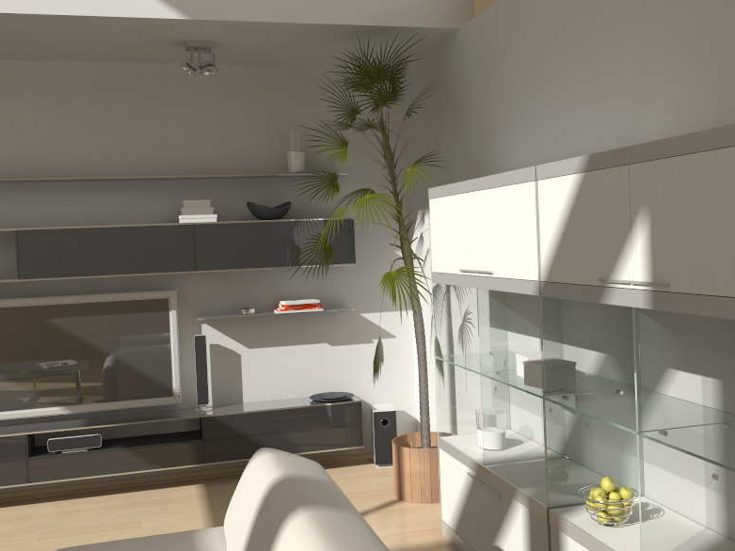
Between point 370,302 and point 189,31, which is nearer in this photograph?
point 189,31

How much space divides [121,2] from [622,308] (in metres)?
2.93

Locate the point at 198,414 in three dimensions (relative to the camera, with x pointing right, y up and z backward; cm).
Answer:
(-106, -87, -529)

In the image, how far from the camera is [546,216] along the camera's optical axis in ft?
9.66

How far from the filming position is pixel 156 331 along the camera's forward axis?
5355mm

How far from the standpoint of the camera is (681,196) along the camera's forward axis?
2183mm

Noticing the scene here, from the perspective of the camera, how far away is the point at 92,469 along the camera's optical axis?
508cm

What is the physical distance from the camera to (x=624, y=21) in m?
3.10

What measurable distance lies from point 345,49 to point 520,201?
7.95 feet

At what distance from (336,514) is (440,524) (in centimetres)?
244

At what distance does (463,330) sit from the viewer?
4.24m

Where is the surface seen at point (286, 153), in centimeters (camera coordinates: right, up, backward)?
(-54, 82, -561)

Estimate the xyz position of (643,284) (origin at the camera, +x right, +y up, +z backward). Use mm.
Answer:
(788, -25, -2362)

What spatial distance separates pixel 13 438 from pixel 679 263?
162 inches

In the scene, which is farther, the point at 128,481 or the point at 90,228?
the point at 128,481

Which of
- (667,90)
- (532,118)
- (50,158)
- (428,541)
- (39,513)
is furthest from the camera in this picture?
(50,158)

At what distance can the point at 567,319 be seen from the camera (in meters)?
3.05

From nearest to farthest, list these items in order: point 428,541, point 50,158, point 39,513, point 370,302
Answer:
1. point 428,541
2. point 39,513
3. point 50,158
4. point 370,302

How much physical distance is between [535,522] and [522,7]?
2342mm

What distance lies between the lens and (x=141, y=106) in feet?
17.6

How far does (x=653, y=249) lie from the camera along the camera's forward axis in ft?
7.61

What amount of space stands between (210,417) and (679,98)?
351 cm

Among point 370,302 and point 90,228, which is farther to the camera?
point 370,302
